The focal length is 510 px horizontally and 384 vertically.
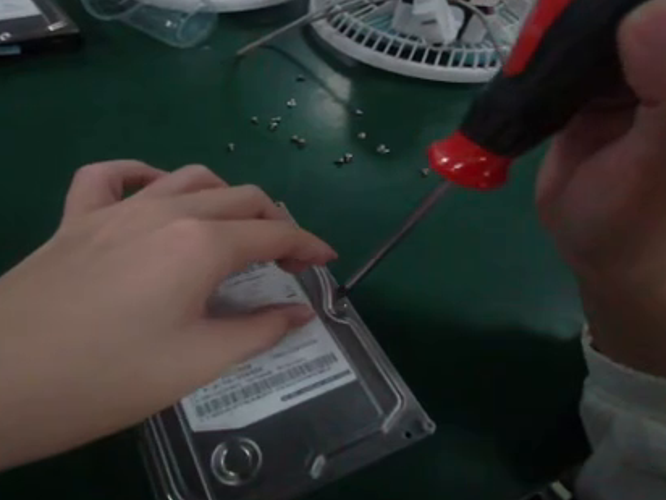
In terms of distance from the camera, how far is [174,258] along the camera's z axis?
0.146 m

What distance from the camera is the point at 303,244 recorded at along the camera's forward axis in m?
0.192

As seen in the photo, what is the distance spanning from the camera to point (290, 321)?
201 millimetres

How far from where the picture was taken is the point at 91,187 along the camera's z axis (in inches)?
7.11

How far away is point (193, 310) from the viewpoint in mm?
154

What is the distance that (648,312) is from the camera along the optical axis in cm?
16.9
